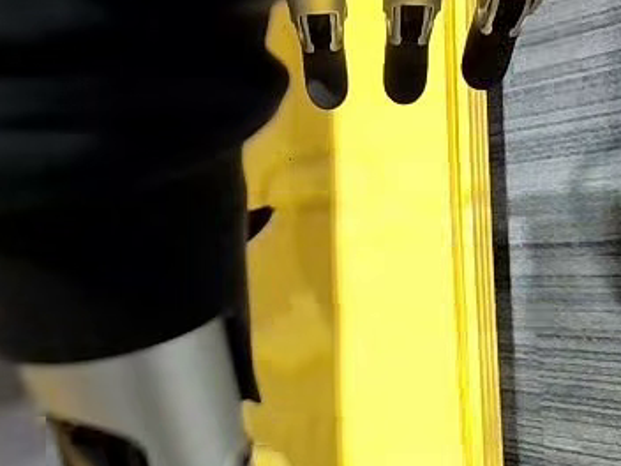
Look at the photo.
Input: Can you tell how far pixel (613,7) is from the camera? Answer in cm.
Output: 51.8 cm
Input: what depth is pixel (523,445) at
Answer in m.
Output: 0.619 m
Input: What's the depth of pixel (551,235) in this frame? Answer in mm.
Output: 586 mm
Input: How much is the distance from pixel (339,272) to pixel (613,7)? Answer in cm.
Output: 40.3 cm
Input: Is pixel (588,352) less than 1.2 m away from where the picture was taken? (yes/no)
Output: Yes
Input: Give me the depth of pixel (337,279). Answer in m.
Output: 0.527 m
